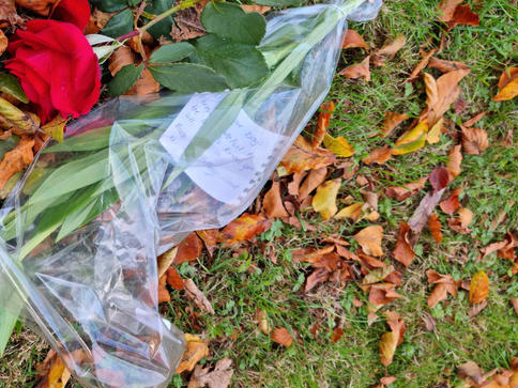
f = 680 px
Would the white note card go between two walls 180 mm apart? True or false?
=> true
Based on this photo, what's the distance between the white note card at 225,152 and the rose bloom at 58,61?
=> 138 mm
